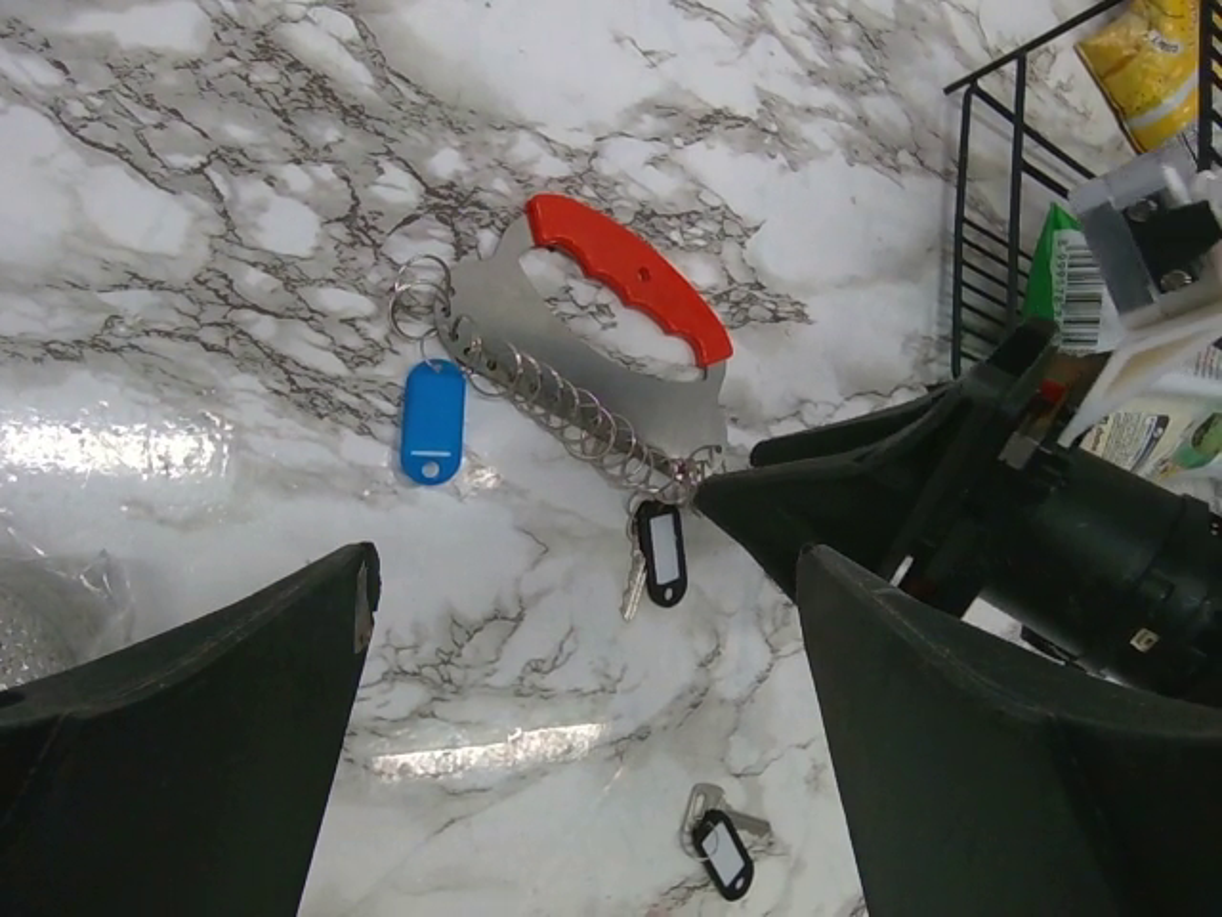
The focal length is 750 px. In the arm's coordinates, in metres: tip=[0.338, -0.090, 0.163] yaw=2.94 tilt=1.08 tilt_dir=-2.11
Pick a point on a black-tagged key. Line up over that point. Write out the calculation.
Black-tagged key: at (659, 526)
Spot straight below the gripper: (389, 556)
Offset right in the picture ~ 0.119 m
Offset up in the picture ~ 0.013 m
Picture right, in the arm's axes = (cos(yaw), sin(yaw)) = (cos(2.94), sin(2.94)) = (-0.980, 0.200)
Picture up, in the arm's axes = (-sin(yaw), cos(yaw)) = (-0.200, -0.980)
Move = offset right * picture right + offset up * picture up = 0.119 * (-0.980, 0.200) + 0.013 * (-0.200, -0.980) = (-0.119, 0.011) m
Target = tip + move = (0.338, -0.090) + (-0.119, 0.011) = (0.219, -0.079) m
Distance to move = sqrt((-0.119)**2 + 0.011**2) = 0.120 m
Lined up to begin with (within 0.02 m)? 0.120 >= 0.02, so no
